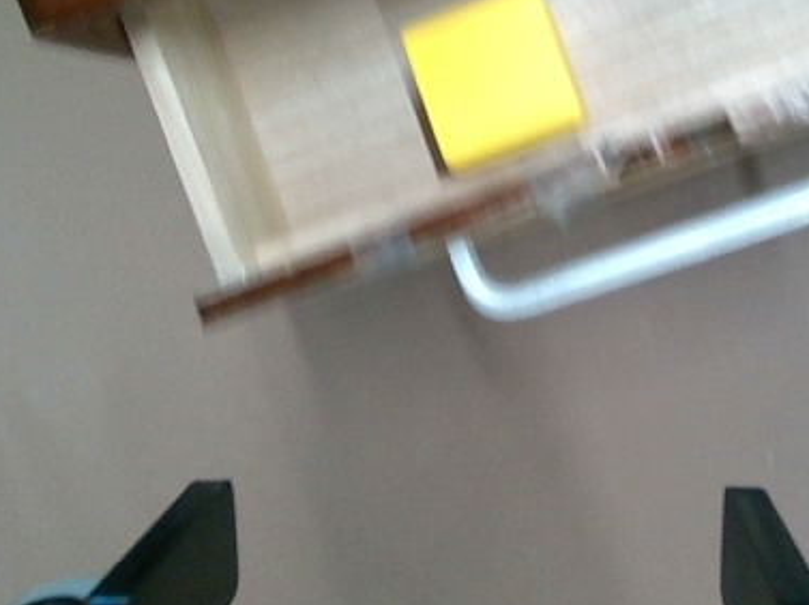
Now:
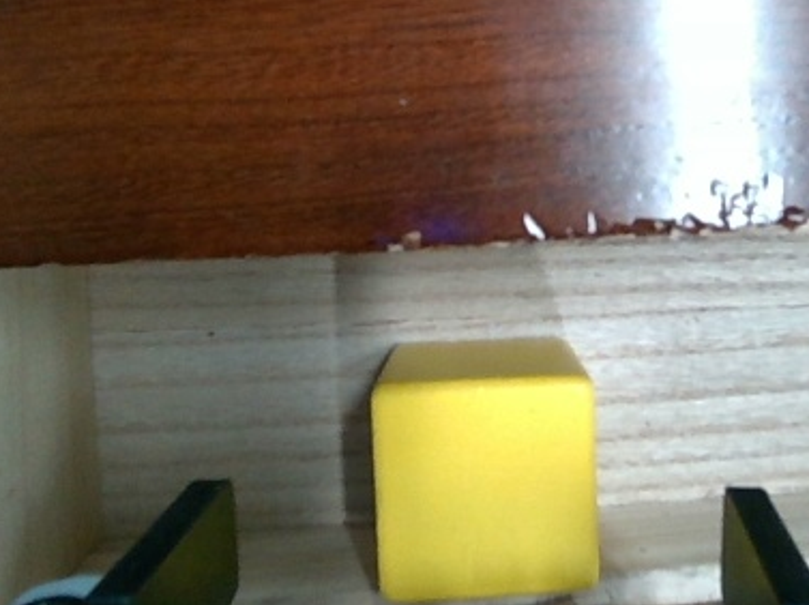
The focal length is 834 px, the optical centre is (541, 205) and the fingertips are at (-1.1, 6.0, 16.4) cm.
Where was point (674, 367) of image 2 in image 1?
[631, 2]
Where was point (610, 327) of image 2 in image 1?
out of view
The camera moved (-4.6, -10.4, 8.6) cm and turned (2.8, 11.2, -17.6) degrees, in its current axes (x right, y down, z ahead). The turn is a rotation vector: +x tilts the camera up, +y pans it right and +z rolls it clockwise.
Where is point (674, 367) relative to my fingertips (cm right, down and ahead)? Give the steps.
In image 1: (631, 2)
Lens distortion: small
With the camera's turn undone = (631, 2) rotated by (-2.8, -11.2, 17.6) degrees = (520, 57)
Disparity in y = 57 - 367 = -310 px
Pixels from centre = 57 - 205 = -148 px
Depth = (focal length · move down - pixels from centre · move ahead) / disparity = (834 · (-10.4) - (-148) · 8.6) / (-310) = (-8673.6 - (-1272.8)) / (-310) = -7400.8 / (-310) = 23.9 cm
Right of the camera = (x - centre x) · depth / focal length = (674 - 541) · 23.9 / 834 = 3.8 cm
Down from the camera = (y - centre y) · depth / focal length = (367 - 205) · 23.9 / 834 = 4.6 cm
Offset = (right, down, depth) - fingertips = (3.8, 4.6, 23.9) - (-1.1, 6.0, 16.4) = (4.9, -1.4, 7.5) cm
Would the fingertips close on that exact spot? no
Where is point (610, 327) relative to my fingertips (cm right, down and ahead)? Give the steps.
In image 1: out of view, so can't triangulate
Depth ≈ 23.6 cm
Right of the camera = (x - centre x) · depth / focal length = (610 - 541) · 23.6 / 834 = 2.0 cm
Down from the camera = (y - centre y) · depth / focal length = (327 - 205) · 23.6 / 834 = 3.5 cm
Offset = (right, down, depth) - fingertips = (2.0, 3.5, 23.6) - (-1.1, 6.0, 16.4) = (3.1, -2.5, 7.2) cm
Would the fingertips close on that exact spot? no
